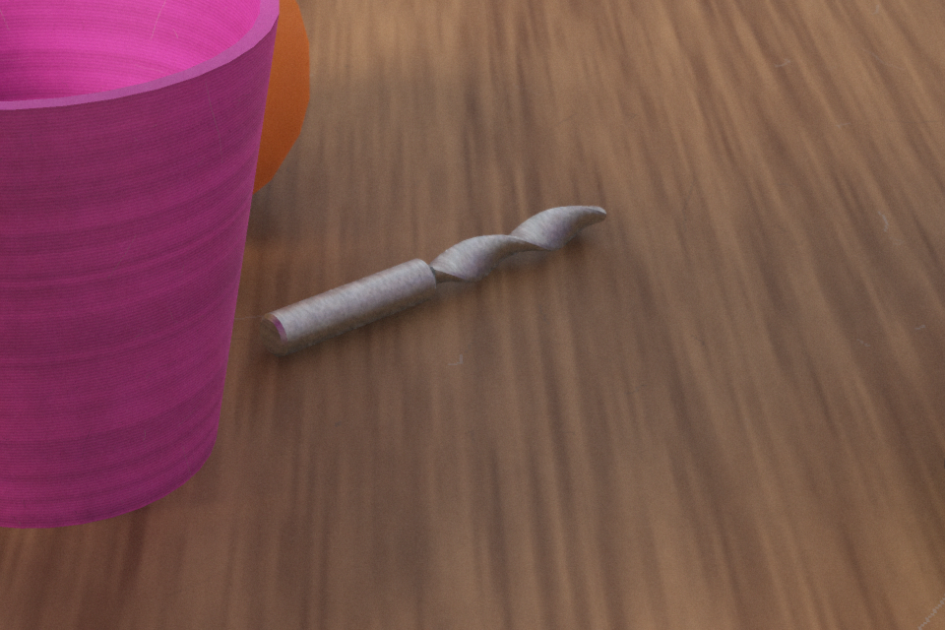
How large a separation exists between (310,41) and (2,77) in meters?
0.168

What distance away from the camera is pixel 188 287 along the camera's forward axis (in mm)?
328

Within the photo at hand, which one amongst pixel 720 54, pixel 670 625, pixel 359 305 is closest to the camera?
pixel 670 625

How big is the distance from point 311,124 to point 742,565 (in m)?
0.186

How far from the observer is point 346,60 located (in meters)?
0.518

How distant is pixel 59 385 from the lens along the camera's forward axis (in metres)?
0.324

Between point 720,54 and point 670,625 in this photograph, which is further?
point 720,54

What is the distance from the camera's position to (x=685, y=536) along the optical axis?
345mm

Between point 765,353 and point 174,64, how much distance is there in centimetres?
12.3

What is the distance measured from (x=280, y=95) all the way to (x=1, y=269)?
0.372 feet

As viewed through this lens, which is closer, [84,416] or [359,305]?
[84,416]

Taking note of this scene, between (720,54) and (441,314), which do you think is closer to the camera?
(441,314)

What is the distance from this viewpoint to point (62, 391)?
0.325 metres

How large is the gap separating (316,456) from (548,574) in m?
0.051

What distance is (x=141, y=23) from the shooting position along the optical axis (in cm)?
36.3

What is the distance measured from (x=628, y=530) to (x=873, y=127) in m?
0.179

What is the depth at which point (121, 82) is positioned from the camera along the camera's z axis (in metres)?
0.368

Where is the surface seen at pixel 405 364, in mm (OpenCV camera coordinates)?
(-13, 9, 391)

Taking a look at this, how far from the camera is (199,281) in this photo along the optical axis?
0.330 m

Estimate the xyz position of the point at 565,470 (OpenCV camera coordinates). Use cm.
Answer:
(1.6, 2.7, 36.1)

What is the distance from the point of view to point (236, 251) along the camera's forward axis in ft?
1.115

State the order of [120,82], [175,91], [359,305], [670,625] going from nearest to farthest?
[175,91] → [670,625] → [120,82] → [359,305]

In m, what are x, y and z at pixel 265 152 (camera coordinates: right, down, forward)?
(-0.041, -0.032, 0.415)
